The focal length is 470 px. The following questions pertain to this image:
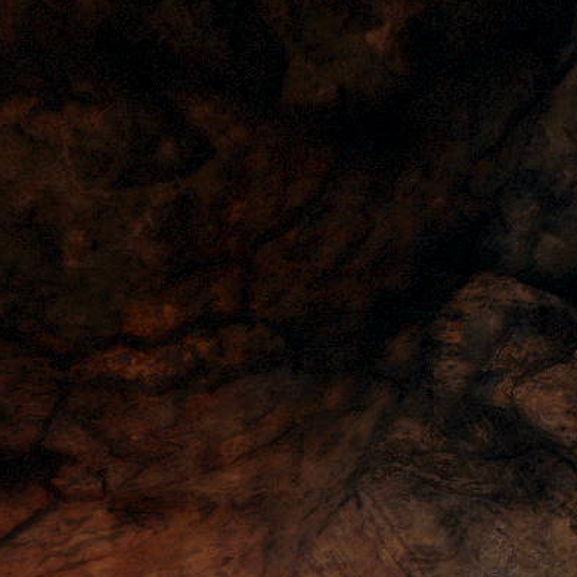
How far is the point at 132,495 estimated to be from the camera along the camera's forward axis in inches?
162

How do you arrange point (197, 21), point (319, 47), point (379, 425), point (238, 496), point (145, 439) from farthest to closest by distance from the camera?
point (379, 425), point (238, 496), point (145, 439), point (319, 47), point (197, 21)

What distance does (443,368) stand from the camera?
16.3ft

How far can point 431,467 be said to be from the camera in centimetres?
517

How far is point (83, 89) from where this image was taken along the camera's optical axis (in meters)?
2.53

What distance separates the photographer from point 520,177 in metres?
4.01

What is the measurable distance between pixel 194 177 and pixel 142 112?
0.42 metres

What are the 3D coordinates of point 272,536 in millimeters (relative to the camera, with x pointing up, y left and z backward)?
(-3258, 210, -5801)

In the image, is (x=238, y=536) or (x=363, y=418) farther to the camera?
(x=238, y=536)

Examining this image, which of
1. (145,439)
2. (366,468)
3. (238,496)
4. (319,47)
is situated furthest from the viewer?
(366,468)

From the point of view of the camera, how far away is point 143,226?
116 inches

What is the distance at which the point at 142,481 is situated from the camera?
13.2ft

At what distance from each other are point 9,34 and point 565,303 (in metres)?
4.17

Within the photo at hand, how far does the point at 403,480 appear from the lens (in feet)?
18.6

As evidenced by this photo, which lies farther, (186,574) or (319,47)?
(186,574)

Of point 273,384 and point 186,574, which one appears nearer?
point 273,384

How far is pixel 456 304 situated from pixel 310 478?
8.75 feet

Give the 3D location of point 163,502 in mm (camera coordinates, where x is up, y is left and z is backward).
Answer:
(-2085, 1206, -4418)

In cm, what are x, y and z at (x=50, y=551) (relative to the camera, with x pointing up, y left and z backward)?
(-232, 208, -403)

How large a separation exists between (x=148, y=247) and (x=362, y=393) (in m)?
2.88

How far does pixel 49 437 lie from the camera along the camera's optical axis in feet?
11.5

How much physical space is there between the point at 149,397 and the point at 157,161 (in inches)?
68.7

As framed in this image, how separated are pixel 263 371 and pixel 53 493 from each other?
6.41 ft
